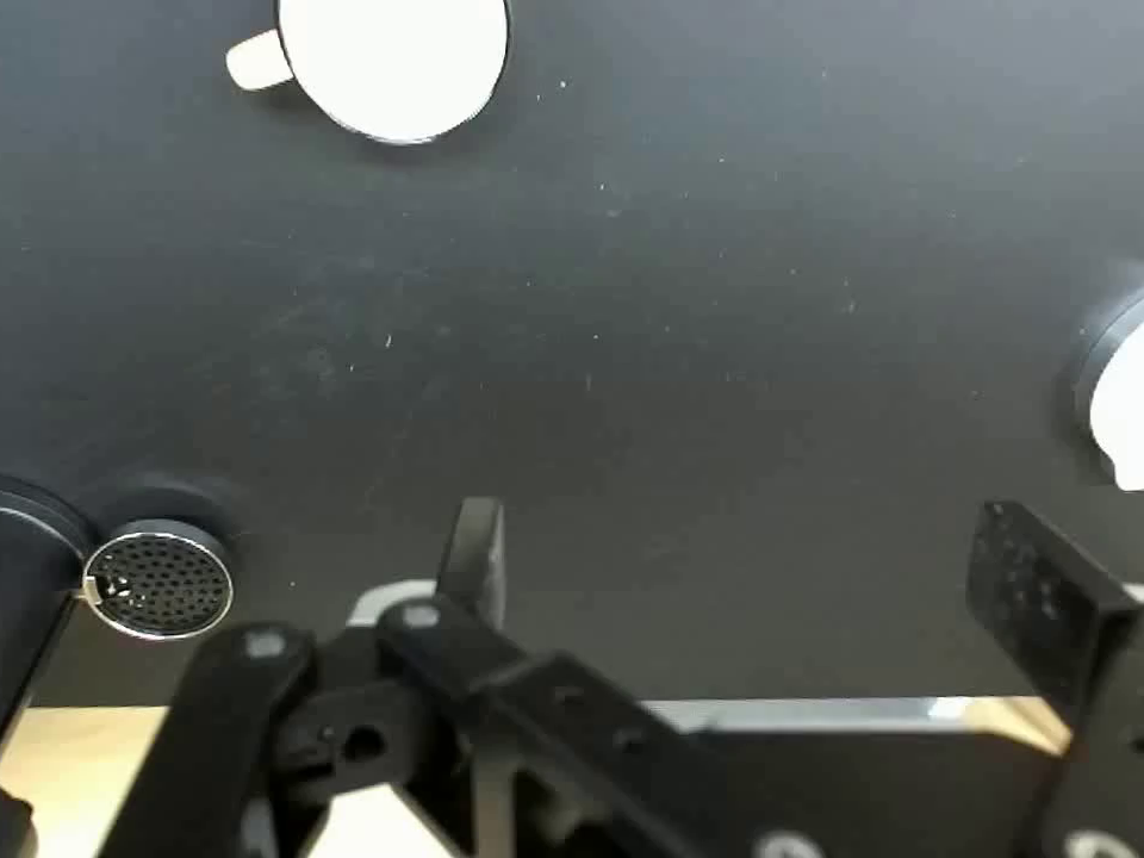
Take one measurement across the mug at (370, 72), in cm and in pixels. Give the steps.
True size ≈ 12.0 cm
Endpoints: (228, 72), (502, 72)
Size in the image = 502 − 228 = 274 px
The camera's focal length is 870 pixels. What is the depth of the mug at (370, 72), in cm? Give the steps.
Distance = focal length × true size / size in the image = 870 × 12.0 / 274 = 38.1 cm
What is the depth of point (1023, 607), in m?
0.143
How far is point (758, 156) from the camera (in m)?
0.502
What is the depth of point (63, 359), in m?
0.509
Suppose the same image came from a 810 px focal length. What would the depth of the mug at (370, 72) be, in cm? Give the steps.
Distance = focal length × true size / size in the image = 810 × 12.0 / 274 = 35.5 cm
